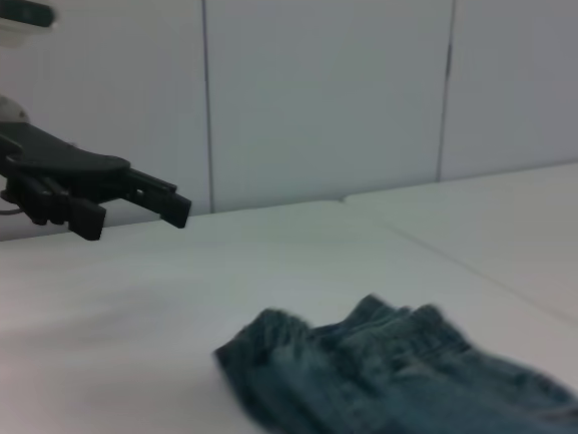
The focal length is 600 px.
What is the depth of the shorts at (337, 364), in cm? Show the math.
True size ≈ 22.0 cm
Edge pixels: (219, 364), (520, 364)
Size in the image = 520 - 219 = 301 px
Distance from the camera = focal length · true size / size in the image = 600 · 22.0 / 301 = 43.9 cm
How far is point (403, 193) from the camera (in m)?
0.912
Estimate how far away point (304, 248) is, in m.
0.709
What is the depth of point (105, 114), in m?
0.755
